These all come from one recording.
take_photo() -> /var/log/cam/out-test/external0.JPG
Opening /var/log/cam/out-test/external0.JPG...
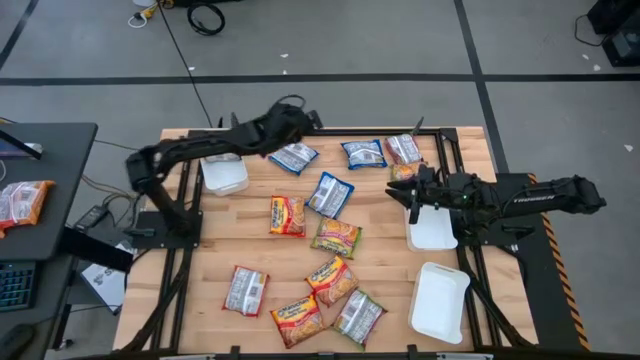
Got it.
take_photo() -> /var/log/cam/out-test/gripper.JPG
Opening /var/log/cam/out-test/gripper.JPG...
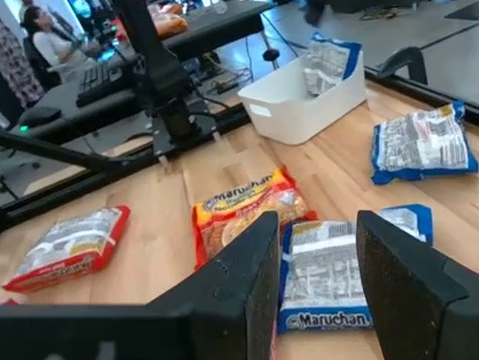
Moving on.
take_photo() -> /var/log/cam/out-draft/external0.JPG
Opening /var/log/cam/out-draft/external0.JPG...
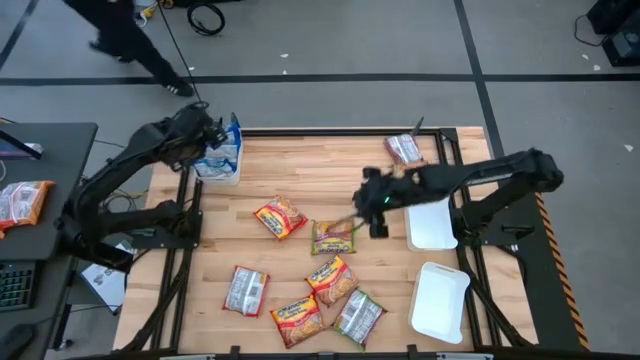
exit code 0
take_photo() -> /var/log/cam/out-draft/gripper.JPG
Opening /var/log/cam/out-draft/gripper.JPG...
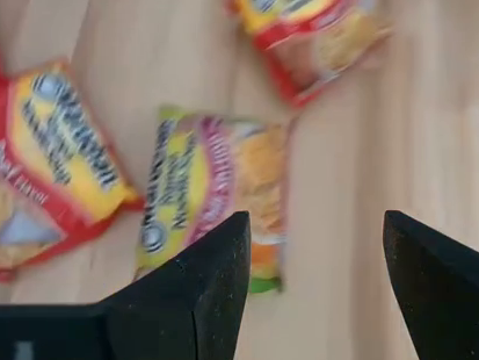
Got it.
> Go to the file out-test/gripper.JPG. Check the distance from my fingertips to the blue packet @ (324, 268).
227 millimetres.
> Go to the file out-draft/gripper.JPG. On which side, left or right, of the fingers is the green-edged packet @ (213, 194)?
Left.
